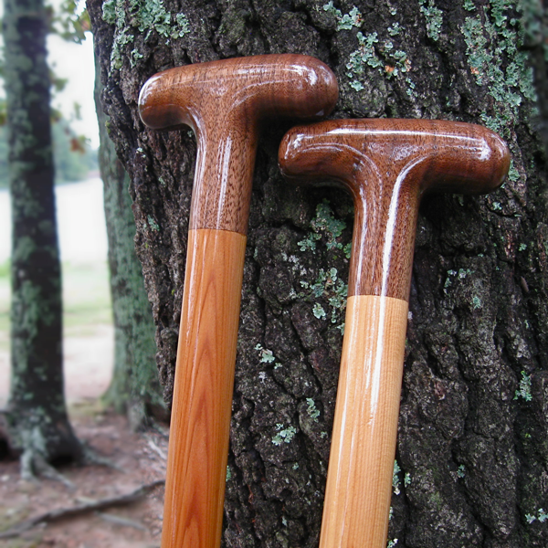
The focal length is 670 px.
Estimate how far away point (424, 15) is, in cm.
36.4
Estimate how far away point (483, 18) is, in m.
0.367
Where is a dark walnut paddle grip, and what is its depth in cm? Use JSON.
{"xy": [393, 183], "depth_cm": 32.8}
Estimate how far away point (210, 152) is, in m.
0.340
